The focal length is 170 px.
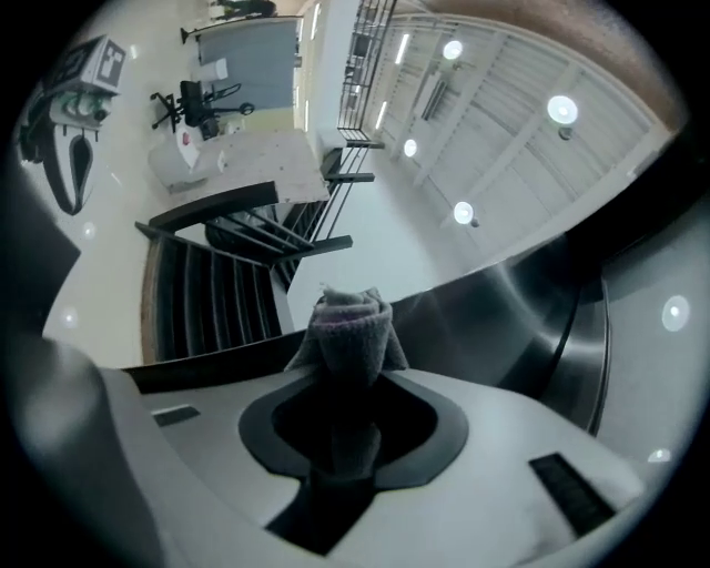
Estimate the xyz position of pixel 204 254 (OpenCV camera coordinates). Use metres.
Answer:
(-1.650, -0.262, 1.453)

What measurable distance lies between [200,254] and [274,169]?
4.243 ft

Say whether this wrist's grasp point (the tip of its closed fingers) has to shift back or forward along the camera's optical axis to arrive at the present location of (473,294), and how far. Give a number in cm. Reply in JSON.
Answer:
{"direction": "forward", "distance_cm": 6.1}

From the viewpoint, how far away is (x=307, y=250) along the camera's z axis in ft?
7.885

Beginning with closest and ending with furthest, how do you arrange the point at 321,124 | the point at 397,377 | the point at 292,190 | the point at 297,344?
the point at 397,377
the point at 297,344
the point at 292,190
the point at 321,124

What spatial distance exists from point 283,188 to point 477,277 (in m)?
1.942

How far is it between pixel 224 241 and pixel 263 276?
2.777ft

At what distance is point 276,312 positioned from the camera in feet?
6.969

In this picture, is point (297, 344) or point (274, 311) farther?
point (274, 311)

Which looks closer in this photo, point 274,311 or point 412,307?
point 412,307

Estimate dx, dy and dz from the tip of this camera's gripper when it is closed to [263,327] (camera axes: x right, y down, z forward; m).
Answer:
(-1.095, 0.536, 1.702)

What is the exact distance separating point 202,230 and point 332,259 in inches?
91.49

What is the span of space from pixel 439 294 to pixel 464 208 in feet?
14.546

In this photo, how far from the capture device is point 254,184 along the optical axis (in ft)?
4.013

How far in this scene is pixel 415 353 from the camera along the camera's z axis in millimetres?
138

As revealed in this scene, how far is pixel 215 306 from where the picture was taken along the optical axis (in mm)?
1360

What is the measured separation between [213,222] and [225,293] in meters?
0.772

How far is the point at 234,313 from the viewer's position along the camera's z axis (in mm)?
1549

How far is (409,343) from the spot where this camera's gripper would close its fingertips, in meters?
0.064

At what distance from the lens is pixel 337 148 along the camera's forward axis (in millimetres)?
3779

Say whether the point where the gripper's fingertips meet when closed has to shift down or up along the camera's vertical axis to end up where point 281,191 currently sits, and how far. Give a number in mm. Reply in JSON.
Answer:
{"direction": "up", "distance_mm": 971}

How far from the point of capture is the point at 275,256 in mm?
2319

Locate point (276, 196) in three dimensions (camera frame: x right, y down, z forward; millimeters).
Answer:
(-695, -719, 1310)

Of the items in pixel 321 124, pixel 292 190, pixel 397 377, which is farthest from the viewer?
pixel 321 124

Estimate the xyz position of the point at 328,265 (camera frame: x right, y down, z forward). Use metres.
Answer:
(-0.530, -0.254, 3.262)

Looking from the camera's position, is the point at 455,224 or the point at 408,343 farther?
the point at 455,224

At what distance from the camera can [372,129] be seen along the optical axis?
5.033 m
